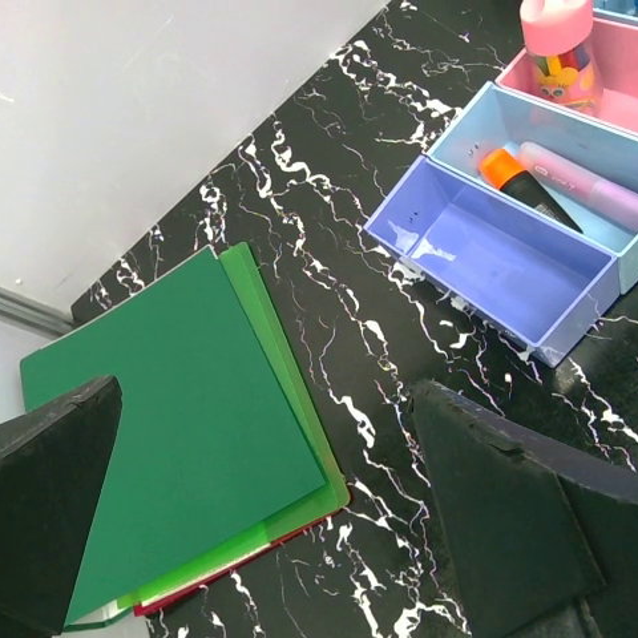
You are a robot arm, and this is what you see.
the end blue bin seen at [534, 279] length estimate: 7.0 inches.
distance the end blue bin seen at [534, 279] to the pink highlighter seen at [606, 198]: 3.0 inches.
